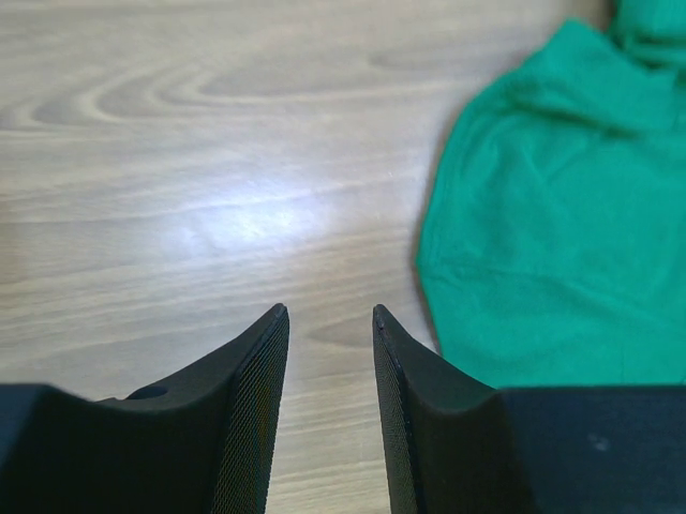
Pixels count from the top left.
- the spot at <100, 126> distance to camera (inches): 9
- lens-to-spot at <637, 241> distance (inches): 9
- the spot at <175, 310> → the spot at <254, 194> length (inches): 3
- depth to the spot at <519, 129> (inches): 9
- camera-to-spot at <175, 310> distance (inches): 9
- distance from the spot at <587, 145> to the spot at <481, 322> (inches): 5
